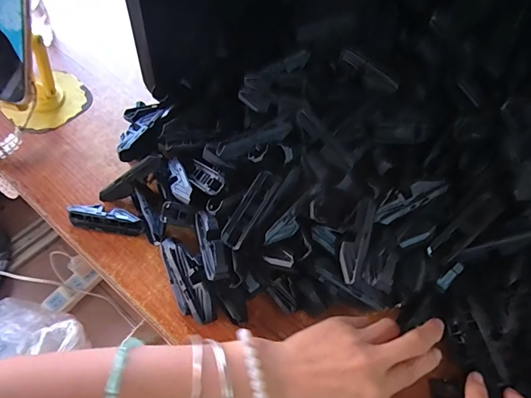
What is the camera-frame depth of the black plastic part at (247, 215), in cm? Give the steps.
Edge pixels: (275, 175), (226, 245)
Actual span parallel to the image plane: about 7.4 cm
Span in the image = sqrt((275 - 226)^2 + (245 - 175)^2) = 85 px
Focal length: about 380 px
Depth = focal length * actual span / span in the image = 380 * 7.4 / 85 = 33.1 cm
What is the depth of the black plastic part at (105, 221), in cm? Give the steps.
Edge pixels: (67, 212), (144, 225)
Actual span parallel to the image plane: about 7.6 cm
Span in the image = sqrt((144 - 67)^2 + (225 - 212)^2) = 78 px
Depth = focal length * actual span / span in the image = 380 * 7.6 / 78 = 37.0 cm
